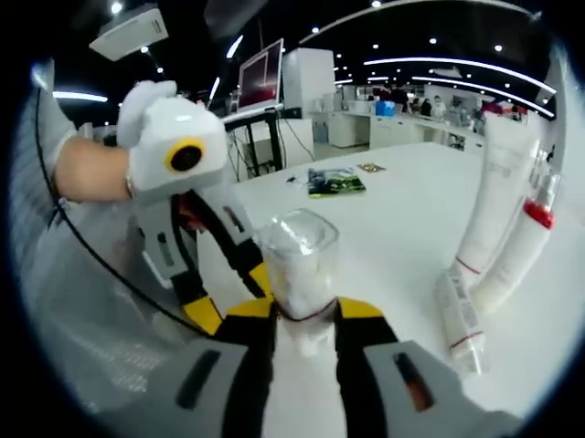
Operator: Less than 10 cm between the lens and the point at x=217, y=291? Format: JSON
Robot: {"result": false}
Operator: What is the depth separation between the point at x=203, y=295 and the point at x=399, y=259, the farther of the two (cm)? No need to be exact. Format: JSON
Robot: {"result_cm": 10}
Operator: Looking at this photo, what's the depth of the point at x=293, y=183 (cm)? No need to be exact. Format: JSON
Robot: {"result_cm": 44}
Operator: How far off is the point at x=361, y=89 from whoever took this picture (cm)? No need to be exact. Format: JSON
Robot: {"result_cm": 449}
